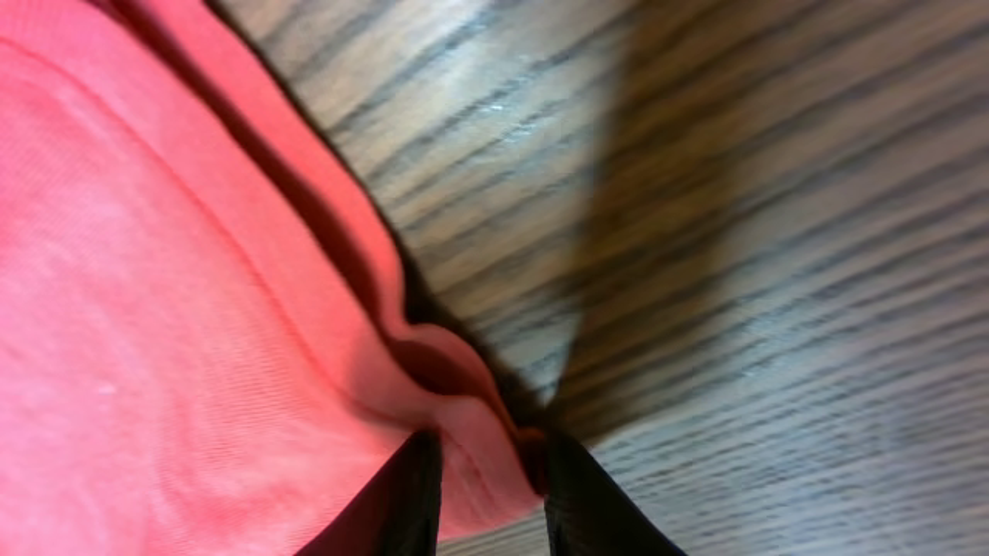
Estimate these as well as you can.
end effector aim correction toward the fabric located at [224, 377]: left: 55 millimetres, then up: 8 millimetres
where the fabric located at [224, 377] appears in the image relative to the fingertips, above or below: above
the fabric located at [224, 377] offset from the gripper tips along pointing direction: 14 millimetres
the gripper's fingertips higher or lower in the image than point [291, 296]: lower
